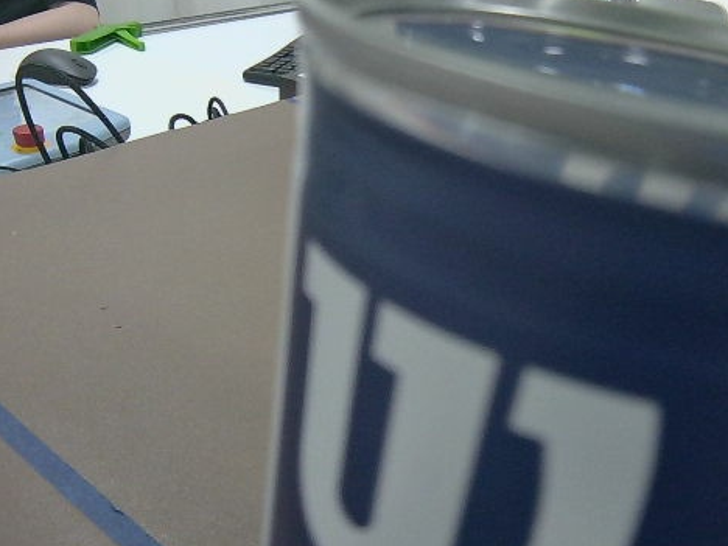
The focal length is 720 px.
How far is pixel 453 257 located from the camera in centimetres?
12.3

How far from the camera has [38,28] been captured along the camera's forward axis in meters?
1.325

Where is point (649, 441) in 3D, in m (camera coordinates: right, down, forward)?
(0.048, 0.028, 0.120)

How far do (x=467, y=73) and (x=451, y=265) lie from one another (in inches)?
1.72

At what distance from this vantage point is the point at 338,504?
0.469ft

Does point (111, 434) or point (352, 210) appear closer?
point (352, 210)

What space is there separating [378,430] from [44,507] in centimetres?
20.4

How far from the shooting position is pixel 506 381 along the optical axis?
122 mm

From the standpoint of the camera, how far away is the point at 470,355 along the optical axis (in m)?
0.123

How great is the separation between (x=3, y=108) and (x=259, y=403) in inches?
26.97

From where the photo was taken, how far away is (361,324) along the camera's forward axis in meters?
0.134

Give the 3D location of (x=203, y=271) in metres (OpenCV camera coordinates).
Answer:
(-0.095, -0.001, 0.433)

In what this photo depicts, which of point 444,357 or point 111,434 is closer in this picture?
point 444,357

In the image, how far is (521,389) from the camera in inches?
4.78

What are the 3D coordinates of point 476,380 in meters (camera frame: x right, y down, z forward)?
(0.019, 0.018, 0.123)

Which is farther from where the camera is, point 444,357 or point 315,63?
point 315,63

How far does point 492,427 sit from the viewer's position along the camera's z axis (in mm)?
123

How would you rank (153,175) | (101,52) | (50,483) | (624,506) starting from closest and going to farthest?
(624,506), (50,483), (153,175), (101,52)

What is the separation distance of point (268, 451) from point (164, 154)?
33.8 cm

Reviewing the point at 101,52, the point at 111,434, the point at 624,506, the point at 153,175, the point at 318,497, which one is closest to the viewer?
the point at 624,506

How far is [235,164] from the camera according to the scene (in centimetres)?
57.2

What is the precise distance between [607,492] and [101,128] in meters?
0.799

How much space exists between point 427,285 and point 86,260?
357mm
